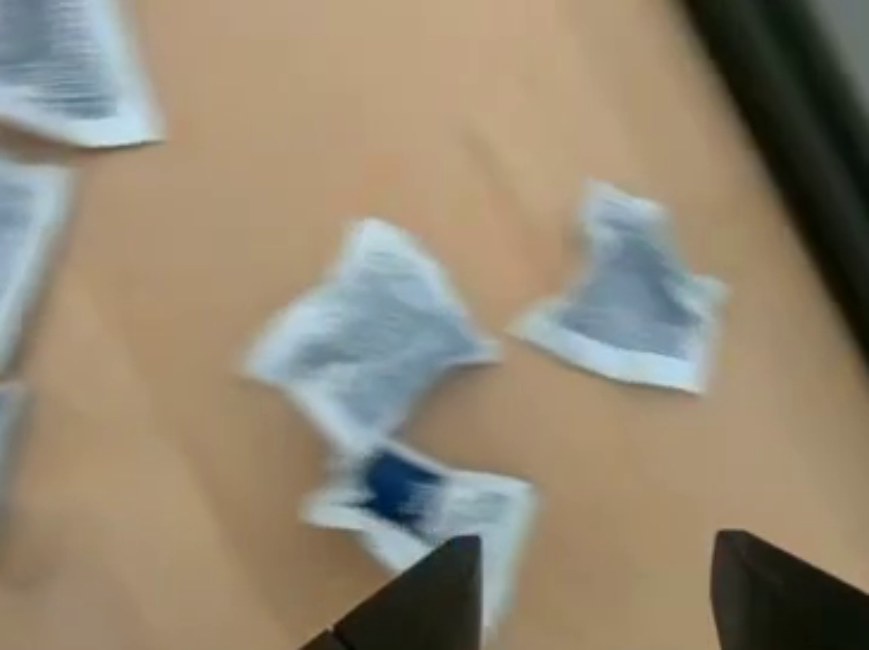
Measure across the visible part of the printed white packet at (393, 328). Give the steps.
True span ≈ 4.6 cm
Edges: (312, 421), (442, 272)
Apparent span = √((442 - 312)² + (421 - 272)²) = 198 px
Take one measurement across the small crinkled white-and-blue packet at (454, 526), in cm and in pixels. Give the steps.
True span ≈ 4.6 cm
Edges: (354, 462), (518, 567)
Apparent span = √((518 - 354)² + (567 - 462)²) = 195 px
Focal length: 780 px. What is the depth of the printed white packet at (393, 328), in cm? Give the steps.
Depth = focal length × true span / apparent span = 780 × 4.6 / 198 = 18.1 cm
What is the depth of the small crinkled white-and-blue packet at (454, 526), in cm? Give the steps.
Depth = focal length × true span / apparent span = 780 × 4.6 / 195 = 18.4 cm
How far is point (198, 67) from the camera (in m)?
0.18
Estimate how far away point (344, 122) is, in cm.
18.2
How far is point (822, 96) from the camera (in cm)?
18.8
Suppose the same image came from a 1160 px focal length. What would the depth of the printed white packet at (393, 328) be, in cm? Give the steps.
Depth = focal length × true span / apparent span = 1160 × 4.6 / 198 = 26.9 cm
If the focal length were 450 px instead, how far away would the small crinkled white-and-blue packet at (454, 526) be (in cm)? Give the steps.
Depth = focal length × true span / apparent span = 450 × 4.6 / 195 = 10.6 cm
